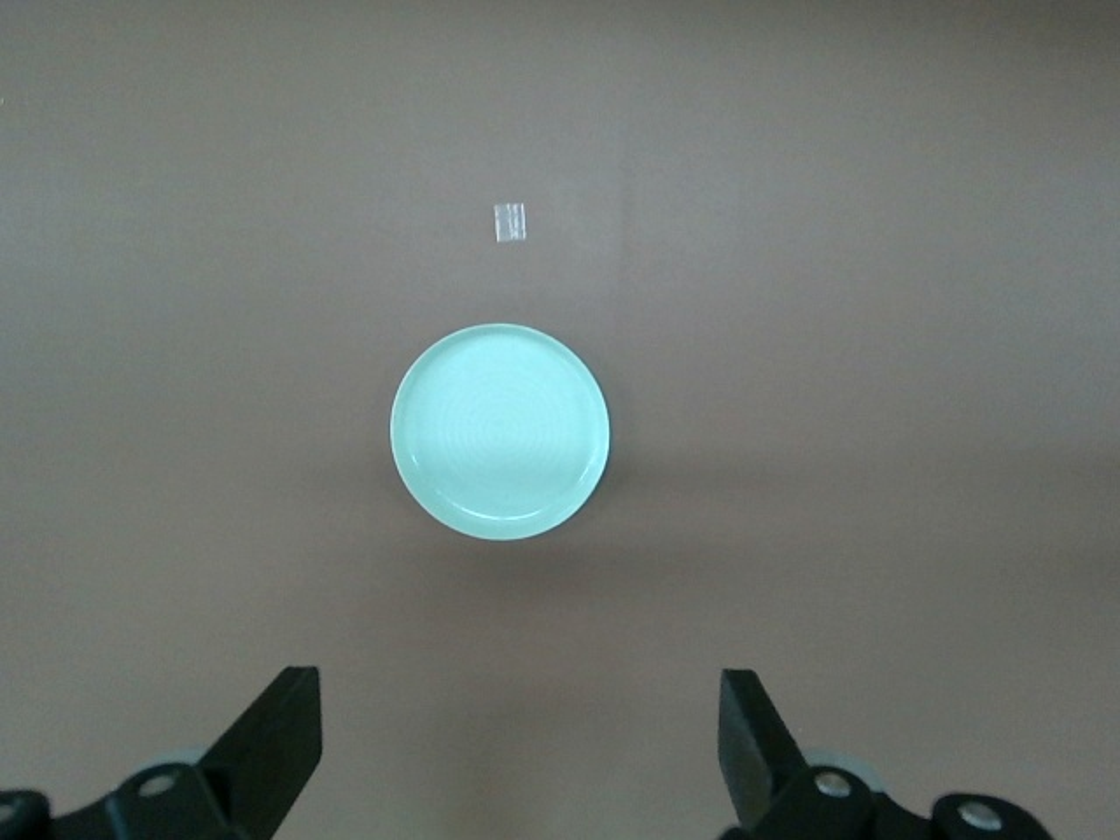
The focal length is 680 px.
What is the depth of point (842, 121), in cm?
54.2
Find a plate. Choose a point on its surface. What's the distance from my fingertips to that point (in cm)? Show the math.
Where the fingertips would meet: pixel (522, 683), depth ≈ 16.4 cm
Plate: pixel (499, 427), depth ≈ 58.9 cm
Forward = object depth - fingertip depth = 58.9 - 16.4 = 42.5 cm
Right of the fingertips ≈ -4.7 cm
Down from the fingertips ≈ -6.2 cm
Straight-line distance = sqrt(forward^2 + right^2 + down^2) = sqrt(42.5^2 + (-4.7)^2 + (-6.2)^2) = 43.2 cm
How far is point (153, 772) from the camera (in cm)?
10.5
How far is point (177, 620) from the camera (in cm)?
62.7
